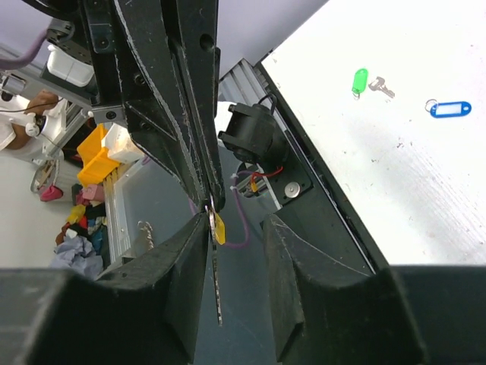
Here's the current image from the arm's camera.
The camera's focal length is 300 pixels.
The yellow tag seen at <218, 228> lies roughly 11mm from the fingertips.
